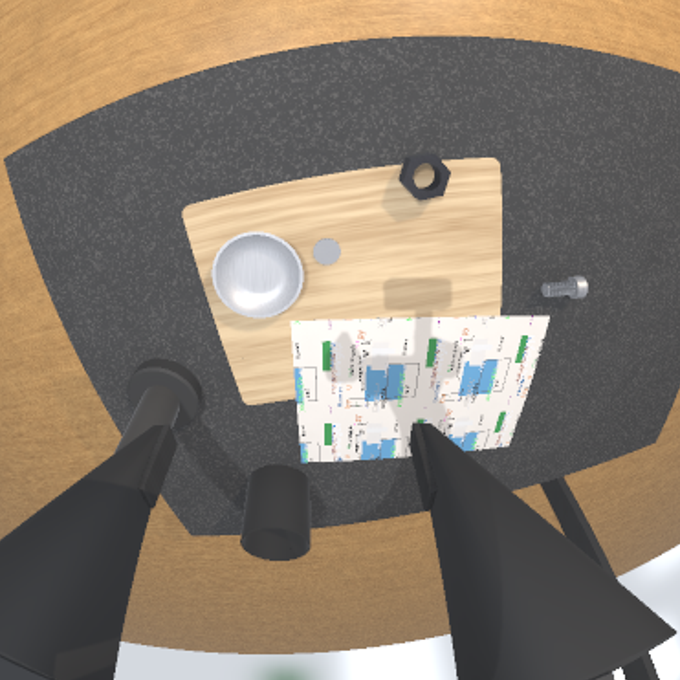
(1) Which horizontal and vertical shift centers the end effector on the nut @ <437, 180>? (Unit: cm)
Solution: Right 10.9 cm; up 3.1 cm
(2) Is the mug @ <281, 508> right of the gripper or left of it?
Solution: Left
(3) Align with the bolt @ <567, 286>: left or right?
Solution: Right
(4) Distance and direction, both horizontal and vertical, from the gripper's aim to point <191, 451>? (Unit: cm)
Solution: Left 17.2 cm; down 30.5 cm
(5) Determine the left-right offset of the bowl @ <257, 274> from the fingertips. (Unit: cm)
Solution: Left 5.5 cm
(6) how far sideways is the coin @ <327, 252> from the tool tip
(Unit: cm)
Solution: Right 1.1 cm
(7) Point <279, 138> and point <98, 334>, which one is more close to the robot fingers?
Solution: Point <279, 138>
